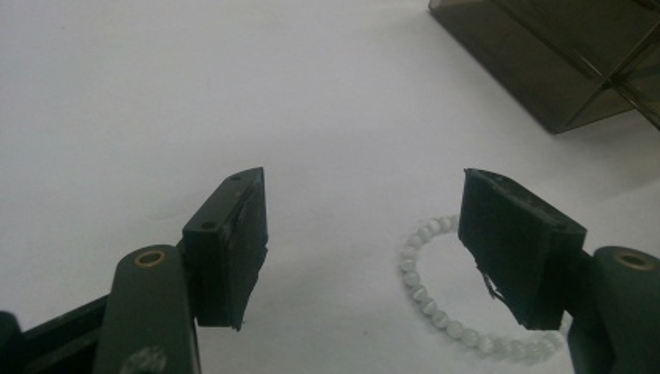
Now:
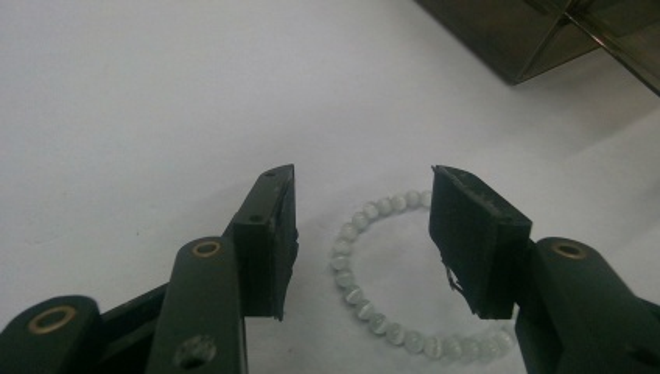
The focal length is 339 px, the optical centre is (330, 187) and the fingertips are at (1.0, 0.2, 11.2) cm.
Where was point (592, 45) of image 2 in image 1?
[627, 107]
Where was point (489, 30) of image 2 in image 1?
[536, 84]
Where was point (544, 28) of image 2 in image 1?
[587, 89]
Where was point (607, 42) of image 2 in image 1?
[642, 106]
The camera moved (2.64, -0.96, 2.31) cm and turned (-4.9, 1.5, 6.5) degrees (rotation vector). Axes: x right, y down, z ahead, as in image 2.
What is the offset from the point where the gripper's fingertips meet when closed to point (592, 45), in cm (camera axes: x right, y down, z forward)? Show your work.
Same point in image 1: (627, 107)
Lens distortion: small, but the point shifts too little to triangulate reliably
Depth by eye ≈ 17.0 cm
Right of the camera ≈ 13.3 cm
Down from the camera ≈ -7.2 cm
From the fingertips = (right, down, depth) - fingertips = (13.3, -7.2, 17.0) - (1.0, 0.2, 11.2) = (12.3, -7.4, 5.8) cm
Would the fingertips close on that exact spot? no
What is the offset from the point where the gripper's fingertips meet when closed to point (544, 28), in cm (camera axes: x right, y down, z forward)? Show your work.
Same point in image 1: (587, 89)
Lens distortion: small, but the point shifts too little to triangulate reliably
Depth by eye ≈ 13.8 cm
Right of the camera = (x - centre x) * depth / focal length = (544 - 330) * 13.8 / 339 = 8.7 cm
Down from the camera = (y - centre y) * depth / focal length = (28 - 187) * 13.8 / 339 = -6.5 cm
From the fingertips = (right, down, depth) - fingertips = (8.7, -6.5, 13.8) - (1.0, 0.2, 11.2) = (7.7, -6.7, 2.6) cm
Would the fingertips close on that exact spot? no
